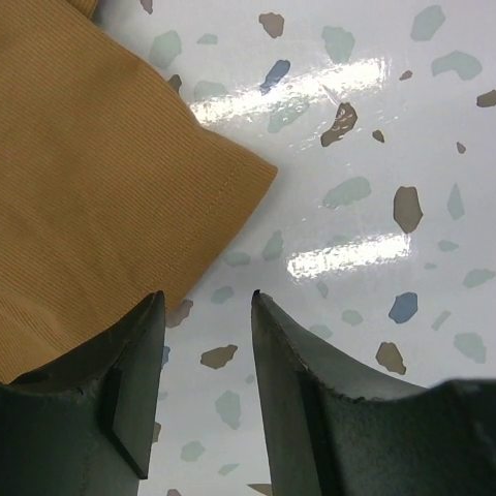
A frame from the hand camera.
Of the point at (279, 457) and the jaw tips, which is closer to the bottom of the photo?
the point at (279, 457)

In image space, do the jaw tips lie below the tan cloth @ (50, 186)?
yes

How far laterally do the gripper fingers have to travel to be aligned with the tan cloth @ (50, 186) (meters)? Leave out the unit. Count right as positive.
-0.067

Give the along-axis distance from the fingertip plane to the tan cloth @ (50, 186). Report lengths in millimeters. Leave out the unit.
51

